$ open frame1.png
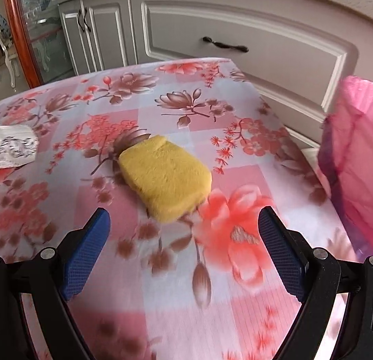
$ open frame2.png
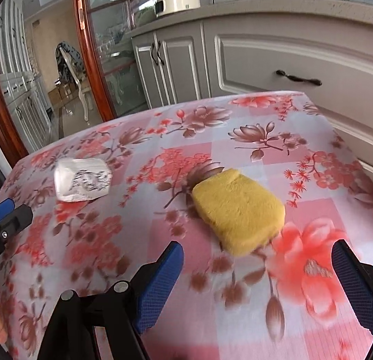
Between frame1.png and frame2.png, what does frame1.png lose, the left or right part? left
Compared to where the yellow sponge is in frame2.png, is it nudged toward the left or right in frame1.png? left
